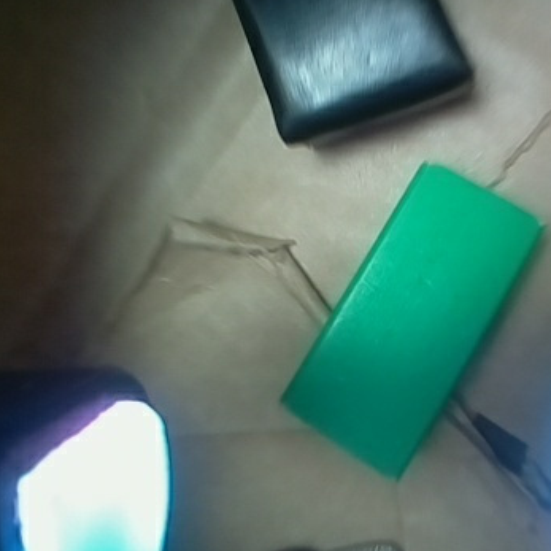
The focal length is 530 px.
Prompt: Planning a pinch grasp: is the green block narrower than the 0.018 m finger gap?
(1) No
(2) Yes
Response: (1)

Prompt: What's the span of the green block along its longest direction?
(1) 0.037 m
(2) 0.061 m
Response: (2)

